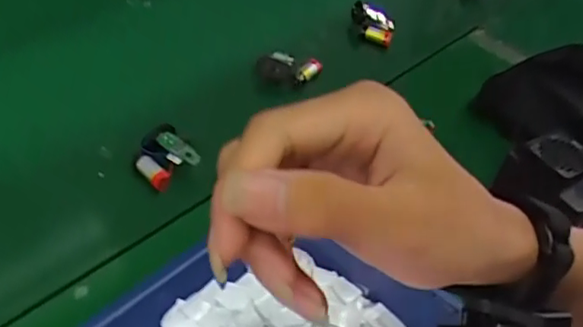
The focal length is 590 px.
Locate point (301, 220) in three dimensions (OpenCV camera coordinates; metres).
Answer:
(0.003, 0.017, 0.175)

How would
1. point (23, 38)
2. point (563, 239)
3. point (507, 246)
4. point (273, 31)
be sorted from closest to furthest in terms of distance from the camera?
point (507, 246) → point (563, 239) → point (23, 38) → point (273, 31)

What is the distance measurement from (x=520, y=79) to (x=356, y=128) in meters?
0.429

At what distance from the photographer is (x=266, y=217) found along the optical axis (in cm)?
17.3

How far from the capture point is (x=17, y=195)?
664 millimetres

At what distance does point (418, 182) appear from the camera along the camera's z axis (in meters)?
0.198

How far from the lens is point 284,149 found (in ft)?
0.623

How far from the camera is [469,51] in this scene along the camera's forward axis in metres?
0.716

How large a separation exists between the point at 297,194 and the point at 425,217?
0.047m

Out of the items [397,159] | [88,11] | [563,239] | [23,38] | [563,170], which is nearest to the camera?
[397,159]

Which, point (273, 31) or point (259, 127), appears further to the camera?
point (273, 31)

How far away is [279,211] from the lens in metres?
0.173

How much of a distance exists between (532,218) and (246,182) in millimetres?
137

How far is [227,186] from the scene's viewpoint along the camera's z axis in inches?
6.73

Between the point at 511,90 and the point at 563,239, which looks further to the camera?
the point at 511,90

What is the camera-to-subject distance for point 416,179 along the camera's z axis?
0.199 metres

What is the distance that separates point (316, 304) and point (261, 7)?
54.8cm

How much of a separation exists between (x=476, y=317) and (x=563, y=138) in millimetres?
304

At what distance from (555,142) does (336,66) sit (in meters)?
0.306

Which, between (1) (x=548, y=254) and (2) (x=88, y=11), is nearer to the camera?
(1) (x=548, y=254)

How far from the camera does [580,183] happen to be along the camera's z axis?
1.562 feet

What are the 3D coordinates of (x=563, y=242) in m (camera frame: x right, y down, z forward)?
(0.117, 0.034, 0.252)

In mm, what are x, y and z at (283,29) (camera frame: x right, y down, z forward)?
(-9, -158, 690)
